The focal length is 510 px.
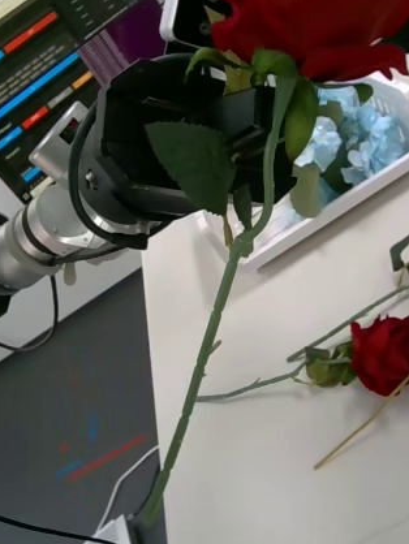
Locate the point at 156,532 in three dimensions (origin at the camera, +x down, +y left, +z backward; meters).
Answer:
(0.775, 0.141, -1.521)

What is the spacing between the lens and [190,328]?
0.822m

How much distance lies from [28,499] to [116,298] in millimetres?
1113

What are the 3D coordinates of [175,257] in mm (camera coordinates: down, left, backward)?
(-31, 60, -1044)

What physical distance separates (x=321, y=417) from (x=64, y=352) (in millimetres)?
2324

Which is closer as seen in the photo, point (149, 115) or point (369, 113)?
point (149, 115)

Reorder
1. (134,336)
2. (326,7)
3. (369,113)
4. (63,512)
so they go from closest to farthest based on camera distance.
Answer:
(326,7)
(369,113)
(63,512)
(134,336)

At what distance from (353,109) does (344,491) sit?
0.591 m

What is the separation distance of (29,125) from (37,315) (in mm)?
1335

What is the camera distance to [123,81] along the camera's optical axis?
255 mm

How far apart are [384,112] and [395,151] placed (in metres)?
0.075

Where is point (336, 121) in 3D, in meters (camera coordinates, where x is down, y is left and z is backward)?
(-0.238, -0.208, -0.807)

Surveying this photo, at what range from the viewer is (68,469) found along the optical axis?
1.972 m

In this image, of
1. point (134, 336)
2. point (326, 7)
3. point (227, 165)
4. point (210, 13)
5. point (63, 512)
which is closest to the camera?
point (326, 7)

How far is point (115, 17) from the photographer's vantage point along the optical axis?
6.537ft

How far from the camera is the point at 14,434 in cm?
239.0

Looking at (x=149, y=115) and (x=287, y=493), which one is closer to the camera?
(x=149, y=115)

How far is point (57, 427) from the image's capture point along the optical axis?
2220 millimetres

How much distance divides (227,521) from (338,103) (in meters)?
0.626

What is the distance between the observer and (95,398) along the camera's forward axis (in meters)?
2.213

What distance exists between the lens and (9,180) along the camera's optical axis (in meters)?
1.891

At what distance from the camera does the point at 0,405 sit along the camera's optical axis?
268.5cm

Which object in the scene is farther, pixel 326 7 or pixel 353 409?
pixel 353 409
